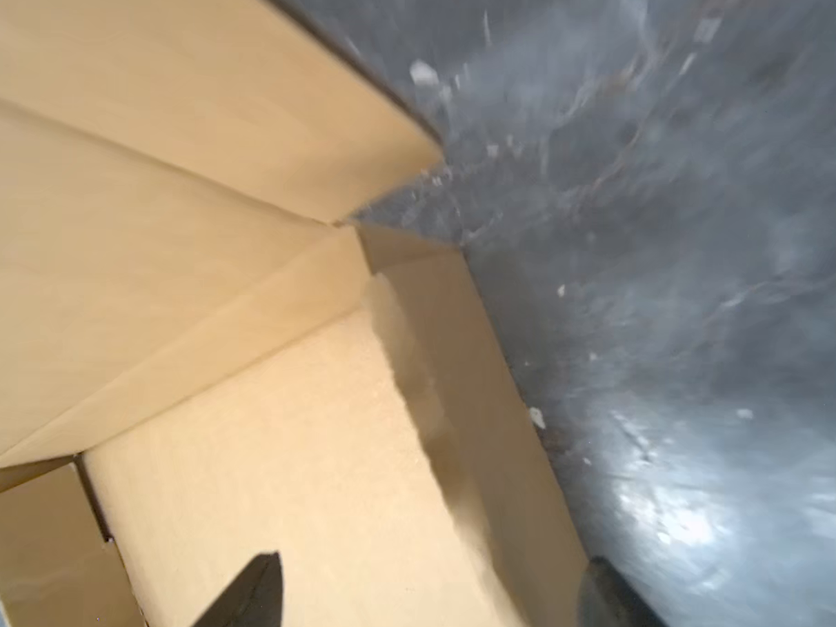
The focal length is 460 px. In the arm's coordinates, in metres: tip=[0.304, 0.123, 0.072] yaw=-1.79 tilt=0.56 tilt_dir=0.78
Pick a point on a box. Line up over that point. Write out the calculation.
Box: pixel (94, 154)
Spot straight below the gripper: (449, 542)
Error right in the picture ≈ -0.028 m
Error up in the picture ≈ 0.075 m
Picture right, in the arm's axes = (cos(yaw), sin(yaw)) = (cos(-1.79), sin(-1.79)) = (-0.217, -0.976)
Picture up, in the arm's axes = (-sin(yaw), cos(yaw)) = (0.976, -0.217)
Move = error right · picture right + error up · picture up = -0.028 · (-0.217, -0.976) + 0.075 · (0.976, -0.217) = (0.079, 0.011) m
New position = tip + move = (0.304, 0.123) + (0.079, 0.011) = (0.383, 0.134) m
Length of the move = √(0.079² + 0.011²) = 0.080 m
Lined up before moving (within 0.02 m)? 0.080 ≥ 0.02, so no
